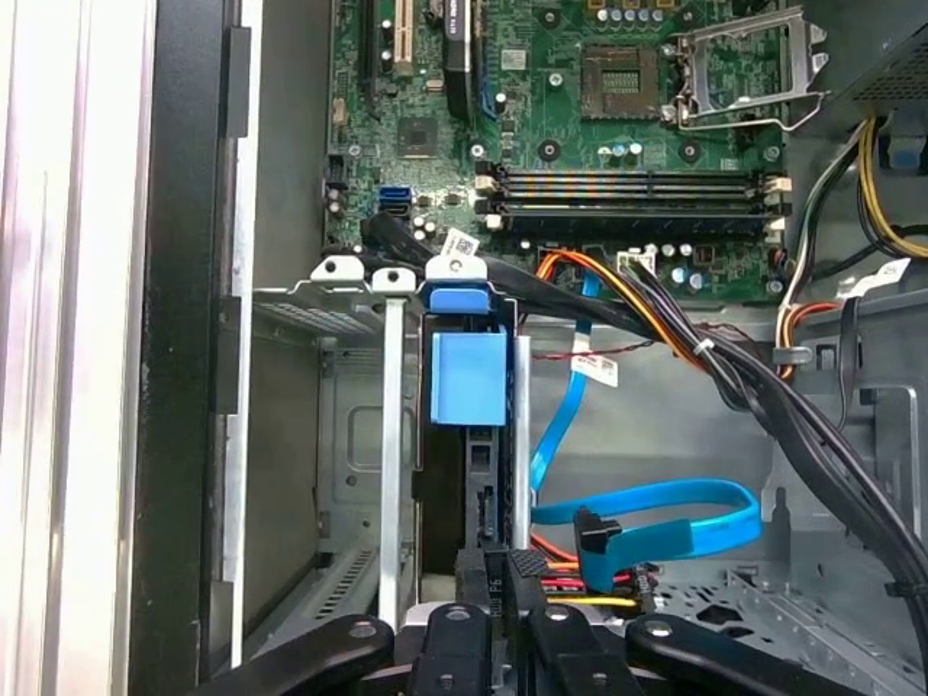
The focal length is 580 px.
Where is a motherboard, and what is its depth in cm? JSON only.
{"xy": [503, 122], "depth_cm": 30.8}
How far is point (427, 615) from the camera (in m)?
0.117
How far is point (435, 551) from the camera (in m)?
0.164
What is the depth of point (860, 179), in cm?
28.2
